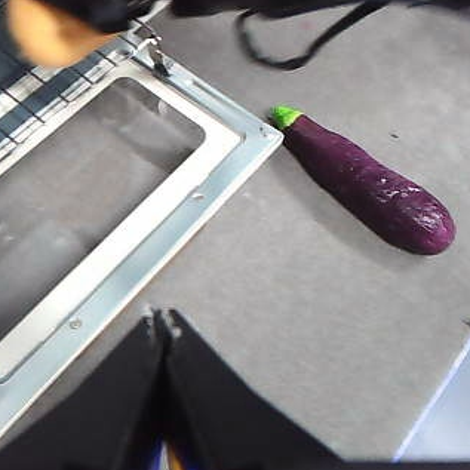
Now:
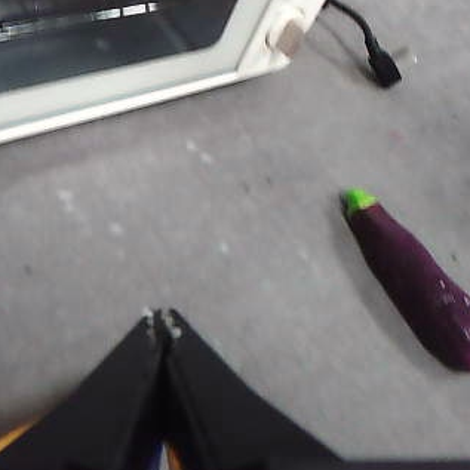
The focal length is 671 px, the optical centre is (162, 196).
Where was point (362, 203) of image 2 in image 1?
[288, 120]
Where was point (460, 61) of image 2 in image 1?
out of view
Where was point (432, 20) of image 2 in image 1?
out of view
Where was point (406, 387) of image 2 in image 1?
[379, 289]
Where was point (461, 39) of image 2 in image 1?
out of view
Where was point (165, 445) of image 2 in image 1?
on the gripper
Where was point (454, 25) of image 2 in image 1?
out of view
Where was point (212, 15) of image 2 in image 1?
out of view
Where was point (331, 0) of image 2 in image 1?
out of view
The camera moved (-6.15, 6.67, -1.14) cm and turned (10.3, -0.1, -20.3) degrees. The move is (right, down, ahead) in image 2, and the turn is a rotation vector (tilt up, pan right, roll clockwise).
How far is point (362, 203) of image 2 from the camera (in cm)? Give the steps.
Same point in image 1: (288, 120)
Lens distortion: small
Corrected for the turn = (288, 120) rotated by (-10.3, 0.1, 20.3) degrees = (287, 287)
Parallax in y = 287 - 203 = 84 px
Pixels from centre = 287 - 196 = 91 px
Depth = (focal length * move down - pixels from centre * move ahead) / parallax = (671 * 6.67 - 91 * (-1.14)) / 84 = (4475.57 - (-103.74)) / 84 = 4579.31 / 84 = 54.5 cm
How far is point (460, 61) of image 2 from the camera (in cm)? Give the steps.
Same point in image 1: out of view, so can't triangulate
Depth by eye ~ 74.9 cm
